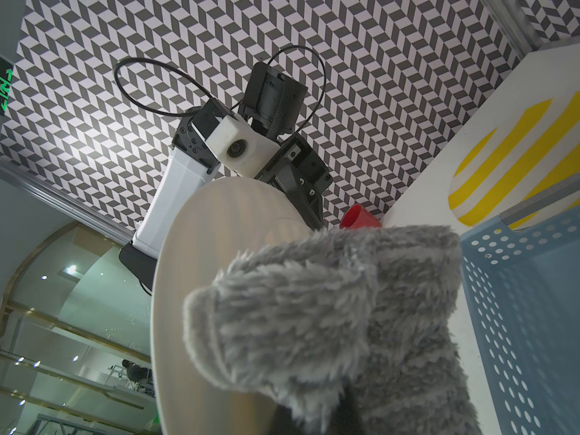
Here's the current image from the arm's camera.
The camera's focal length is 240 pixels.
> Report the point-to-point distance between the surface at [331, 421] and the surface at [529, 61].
76.8cm.
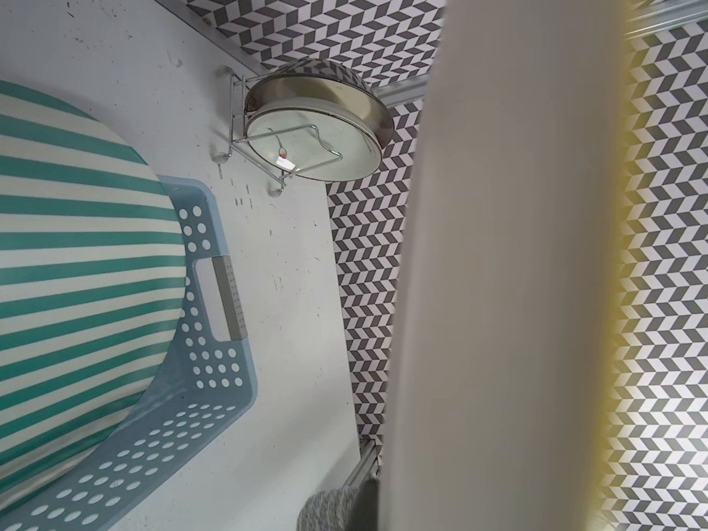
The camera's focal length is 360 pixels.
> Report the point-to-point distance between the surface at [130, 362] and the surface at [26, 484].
9.6cm.
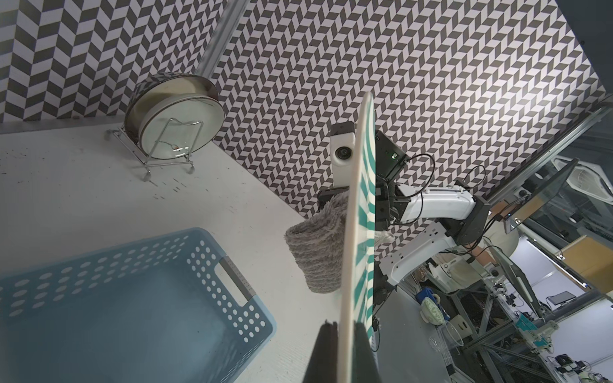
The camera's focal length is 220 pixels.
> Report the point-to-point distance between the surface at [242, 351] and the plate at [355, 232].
38.8cm.
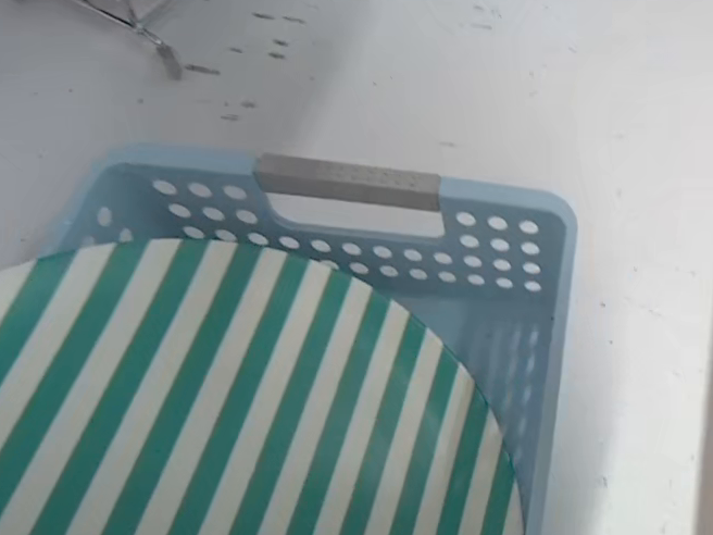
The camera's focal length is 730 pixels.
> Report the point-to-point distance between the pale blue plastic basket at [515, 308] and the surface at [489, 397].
4.6cm.
